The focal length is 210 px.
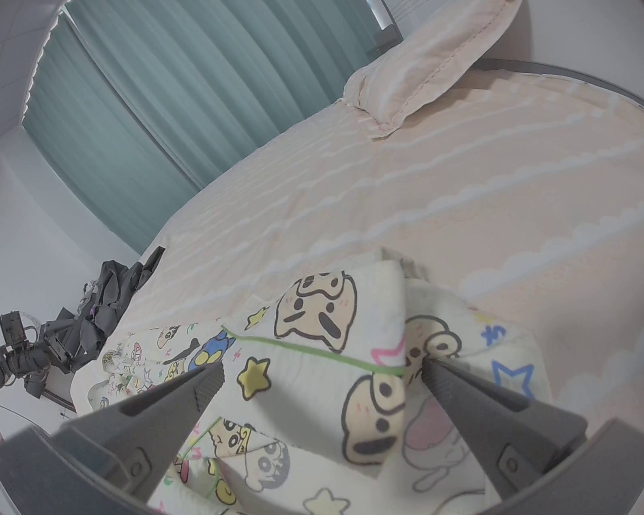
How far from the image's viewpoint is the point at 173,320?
0.27 m

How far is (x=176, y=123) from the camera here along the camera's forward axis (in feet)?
3.98

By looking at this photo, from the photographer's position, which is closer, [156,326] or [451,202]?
[451,202]

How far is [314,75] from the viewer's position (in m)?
1.08

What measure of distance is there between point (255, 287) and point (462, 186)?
21.9 centimetres

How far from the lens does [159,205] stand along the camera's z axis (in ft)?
5.50

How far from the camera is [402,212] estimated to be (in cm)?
17.6

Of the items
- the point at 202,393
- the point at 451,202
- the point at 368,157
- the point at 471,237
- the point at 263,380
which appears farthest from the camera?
the point at 368,157

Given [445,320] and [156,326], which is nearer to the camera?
[445,320]

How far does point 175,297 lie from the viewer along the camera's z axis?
316 mm

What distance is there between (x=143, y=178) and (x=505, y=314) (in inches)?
91.92

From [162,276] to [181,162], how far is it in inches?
58.49

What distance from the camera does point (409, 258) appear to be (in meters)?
0.14

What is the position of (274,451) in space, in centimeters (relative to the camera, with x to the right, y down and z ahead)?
(-2.7, 11.1, 9.1)

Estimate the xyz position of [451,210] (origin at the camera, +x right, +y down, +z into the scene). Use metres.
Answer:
(0.103, -0.038, 0.150)

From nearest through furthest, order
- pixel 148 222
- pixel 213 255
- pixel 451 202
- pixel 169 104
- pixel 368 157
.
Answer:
pixel 451 202
pixel 368 157
pixel 213 255
pixel 169 104
pixel 148 222

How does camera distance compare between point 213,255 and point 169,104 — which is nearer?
point 213,255

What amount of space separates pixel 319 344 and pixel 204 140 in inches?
70.41

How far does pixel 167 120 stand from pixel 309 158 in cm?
162.2

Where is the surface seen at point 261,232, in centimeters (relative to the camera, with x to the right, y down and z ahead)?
(-8.5, -3.5, 28.5)

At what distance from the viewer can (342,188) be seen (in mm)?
251

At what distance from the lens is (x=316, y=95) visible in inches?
46.38

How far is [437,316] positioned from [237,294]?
0.20 metres
